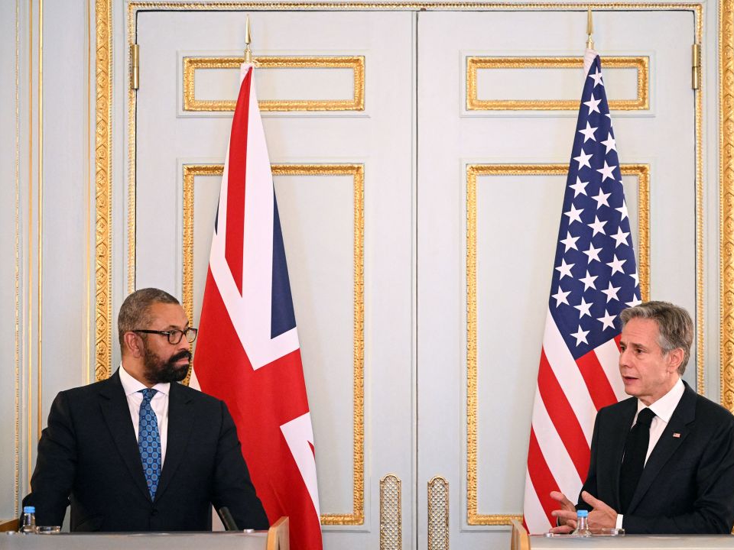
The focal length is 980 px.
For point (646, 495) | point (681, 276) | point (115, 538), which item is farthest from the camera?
point (681, 276)

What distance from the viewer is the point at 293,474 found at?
4.08 metres

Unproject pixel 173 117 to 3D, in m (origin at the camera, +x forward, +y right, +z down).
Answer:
(4.36, -0.85, -0.69)

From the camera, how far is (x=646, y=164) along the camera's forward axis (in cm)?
427

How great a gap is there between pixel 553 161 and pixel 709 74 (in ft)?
2.56

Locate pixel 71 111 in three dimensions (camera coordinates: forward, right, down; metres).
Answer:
(4.34, -1.28, -0.71)

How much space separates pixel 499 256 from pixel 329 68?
1.12 meters

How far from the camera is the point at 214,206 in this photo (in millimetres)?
4350

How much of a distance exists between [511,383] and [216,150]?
1.65m

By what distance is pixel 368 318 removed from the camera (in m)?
4.30

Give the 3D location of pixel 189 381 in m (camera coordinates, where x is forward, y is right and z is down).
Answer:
(4.16, -0.74, 0.45)

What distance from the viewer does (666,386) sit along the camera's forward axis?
3.41 metres

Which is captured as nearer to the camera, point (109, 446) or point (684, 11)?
point (109, 446)

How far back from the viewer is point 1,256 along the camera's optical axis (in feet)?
14.1

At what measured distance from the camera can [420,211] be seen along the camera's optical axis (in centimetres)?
430

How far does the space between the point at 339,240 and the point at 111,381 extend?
119 cm

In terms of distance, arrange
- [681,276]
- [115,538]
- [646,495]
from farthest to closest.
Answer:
[681,276] > [646,495] > [115,538]

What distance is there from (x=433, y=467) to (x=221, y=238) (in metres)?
1.34

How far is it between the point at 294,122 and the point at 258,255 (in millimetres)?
648

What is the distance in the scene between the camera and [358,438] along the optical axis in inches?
169

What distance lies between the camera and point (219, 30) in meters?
4.37

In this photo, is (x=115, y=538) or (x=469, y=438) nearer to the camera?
(x=115, y=538)
